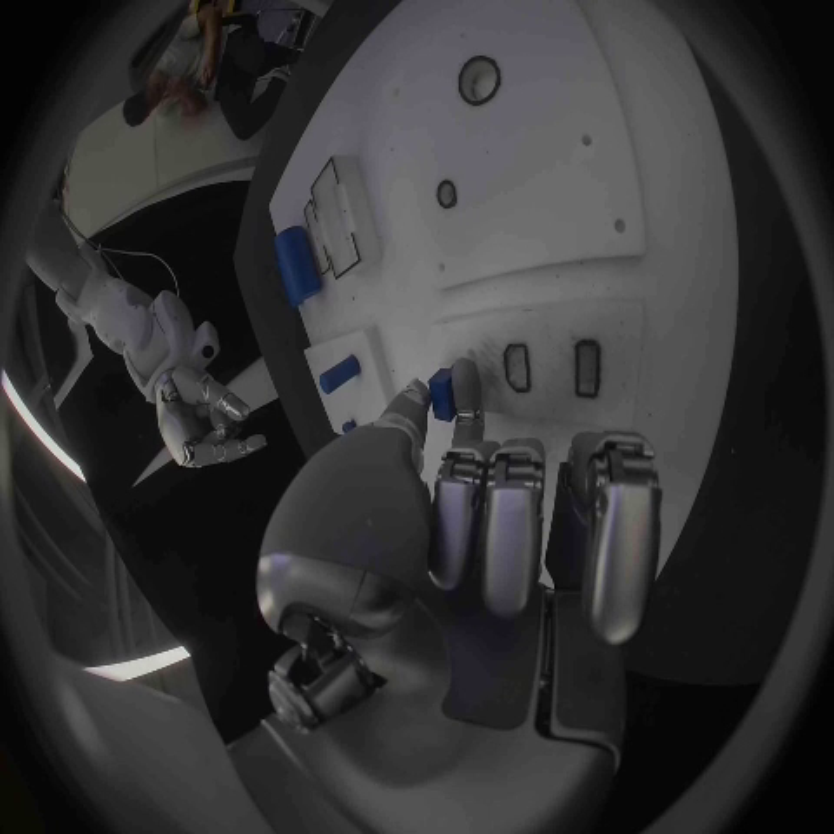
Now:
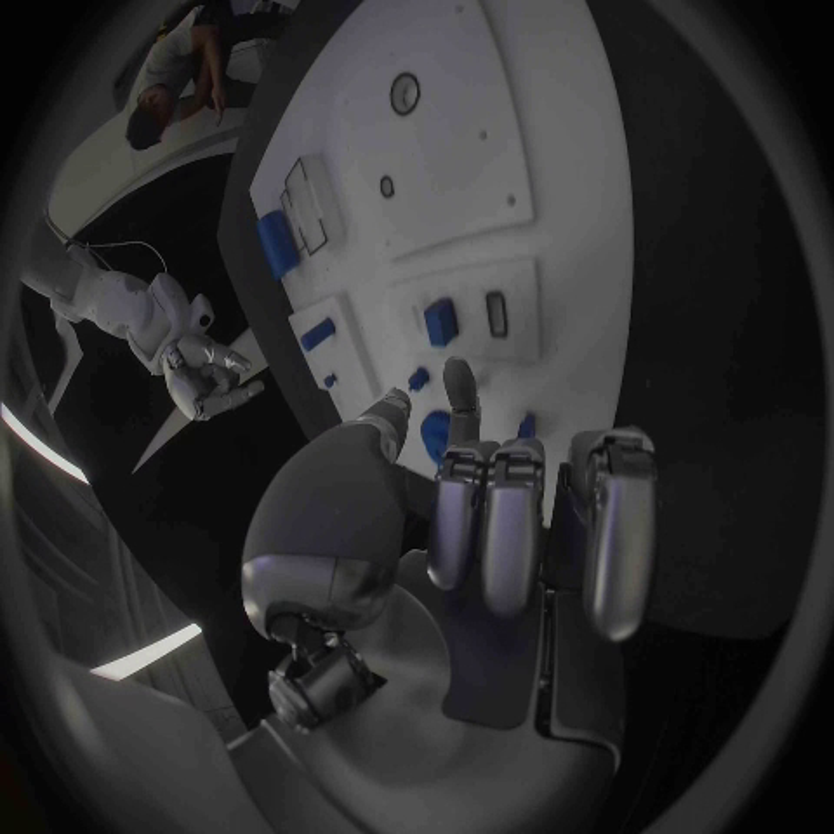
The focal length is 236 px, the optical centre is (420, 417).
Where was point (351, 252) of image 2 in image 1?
[388, 278]
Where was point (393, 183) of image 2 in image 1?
[456, 189]
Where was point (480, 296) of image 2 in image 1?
[567, 344]
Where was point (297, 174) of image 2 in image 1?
[328, 178]
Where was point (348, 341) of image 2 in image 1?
[375, 384]
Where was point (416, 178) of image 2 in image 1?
[489, 183]
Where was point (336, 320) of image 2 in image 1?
[362, 358]
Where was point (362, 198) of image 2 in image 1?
[407, 211]
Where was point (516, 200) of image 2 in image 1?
[626, 226]
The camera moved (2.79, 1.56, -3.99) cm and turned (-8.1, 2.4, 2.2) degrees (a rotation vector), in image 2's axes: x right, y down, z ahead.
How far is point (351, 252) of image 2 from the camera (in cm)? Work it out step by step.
In image 1: (388, 278)
Lens distortion: too large to triangulate
Estimated depth ≈ 18.7 cm
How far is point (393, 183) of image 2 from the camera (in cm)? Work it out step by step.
In image 1: (456, 189)
Lens distortion: small
Without the rotation = (456, 189) rotated by (8.1, -2.4, -2.2) degrees = (440, 114)
Parallax in y = 114 - 183 = -69 px
Pixels from centre = 114 - 417 = -303 px
Depth = (focal length * move down - pixels from centre * move ahead) / parallax = (236 * 1.56 - (-303) * (-3.99)) / (-69) = (368.16 - 1208.97) / (-69) = -840.81 / (-69) = 12.2 cm
